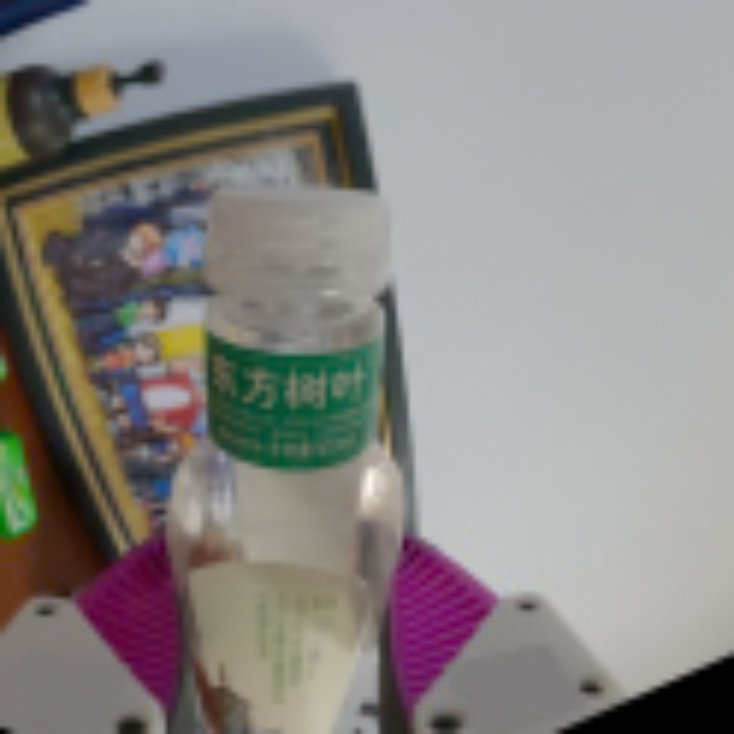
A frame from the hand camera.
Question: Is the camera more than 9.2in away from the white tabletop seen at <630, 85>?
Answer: yes

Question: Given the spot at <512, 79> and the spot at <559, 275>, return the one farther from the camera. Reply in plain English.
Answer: The farther one is the spot at <559, 275>.

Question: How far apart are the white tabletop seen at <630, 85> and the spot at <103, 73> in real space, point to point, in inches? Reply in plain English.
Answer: It comes to 20.8in.

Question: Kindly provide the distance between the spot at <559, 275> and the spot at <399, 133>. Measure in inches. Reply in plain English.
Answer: ~9.1in

